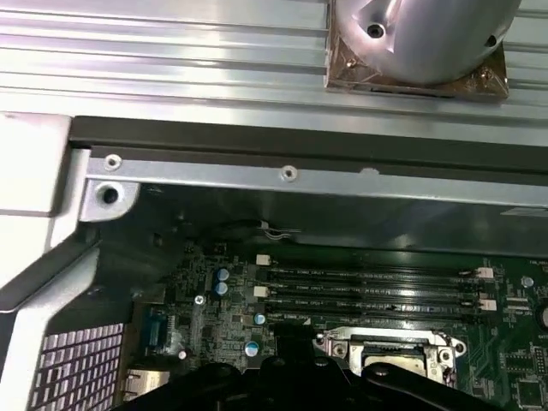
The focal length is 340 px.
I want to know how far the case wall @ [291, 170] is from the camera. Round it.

Around 0.10 m

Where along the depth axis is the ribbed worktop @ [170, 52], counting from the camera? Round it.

Around 0.30 m

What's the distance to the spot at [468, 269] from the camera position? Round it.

Around 0.24 m

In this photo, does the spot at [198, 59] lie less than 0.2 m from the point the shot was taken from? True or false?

False

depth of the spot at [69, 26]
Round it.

Around 0.30 m

